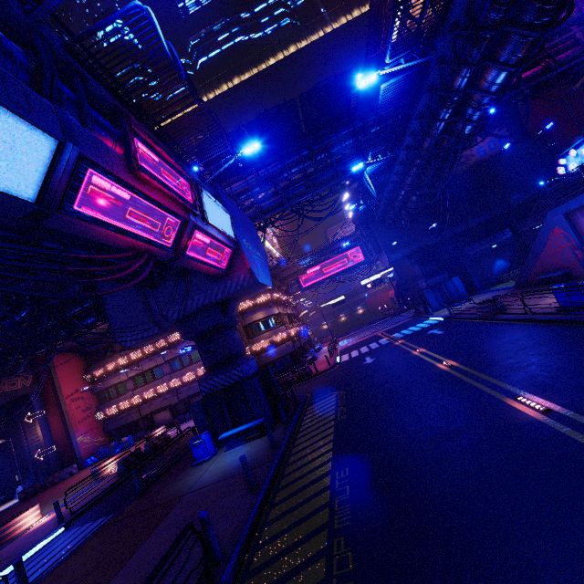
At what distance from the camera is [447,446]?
7422 millimetres

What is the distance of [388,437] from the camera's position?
9.23 metres

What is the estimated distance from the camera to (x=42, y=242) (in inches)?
392

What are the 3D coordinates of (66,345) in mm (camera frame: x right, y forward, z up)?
(-24375, 31516, -5761)

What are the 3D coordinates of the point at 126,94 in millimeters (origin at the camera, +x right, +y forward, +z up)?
(-5047, 8898, 6020)

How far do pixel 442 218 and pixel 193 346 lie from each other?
106 feet

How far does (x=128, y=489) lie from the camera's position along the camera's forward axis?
1609 centimetres

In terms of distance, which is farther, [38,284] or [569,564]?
[38,284]

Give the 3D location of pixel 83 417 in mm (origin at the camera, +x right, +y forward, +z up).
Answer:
(-22962, 32156, -13817)

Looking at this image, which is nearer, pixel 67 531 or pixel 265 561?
pixel 265 561

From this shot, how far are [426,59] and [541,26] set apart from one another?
12.3 feet

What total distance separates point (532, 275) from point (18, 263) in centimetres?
2953

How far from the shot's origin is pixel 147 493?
43.9 ft

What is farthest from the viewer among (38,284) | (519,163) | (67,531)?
(519,163)

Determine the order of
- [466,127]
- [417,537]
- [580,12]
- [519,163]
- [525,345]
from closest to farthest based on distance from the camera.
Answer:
[417,537] → [525,345] → [466,127] → [580,12] → [519,163]

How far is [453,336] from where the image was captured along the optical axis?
18.7 m

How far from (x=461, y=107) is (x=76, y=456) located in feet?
141

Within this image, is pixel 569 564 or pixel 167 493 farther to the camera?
pixel 167 493

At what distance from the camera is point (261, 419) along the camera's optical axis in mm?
14617

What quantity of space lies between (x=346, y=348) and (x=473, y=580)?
109ft

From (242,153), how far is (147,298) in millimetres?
14007

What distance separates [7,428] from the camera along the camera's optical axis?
3128 cm

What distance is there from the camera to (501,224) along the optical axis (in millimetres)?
32688
